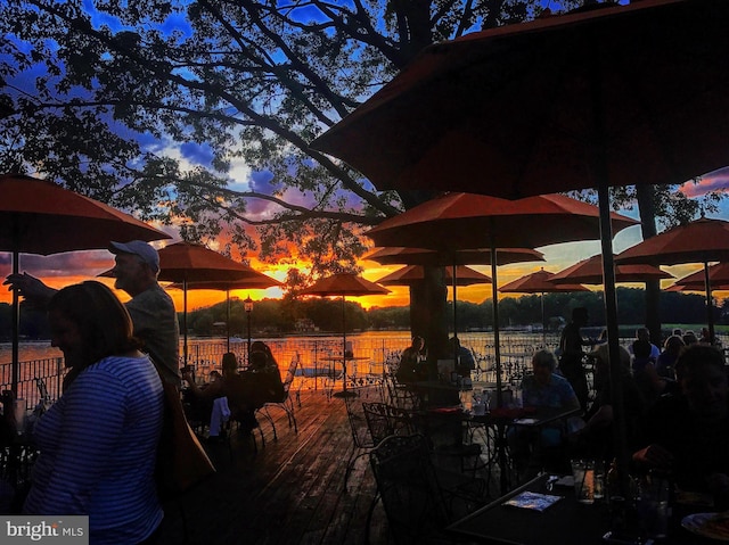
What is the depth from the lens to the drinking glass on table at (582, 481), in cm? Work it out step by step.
Edges: (582, 460), (585, 502)
Actual size parallel to the image plane ≈ 18.7 cm
Size in the image = sqrt((585 - 582)^2 + (502 - 460)^2) = 42 px
Focal length ≈ 580 px
Depth = focal length * actual size / size in the image = 580 * 18.7 / 42 = 258.2 cm
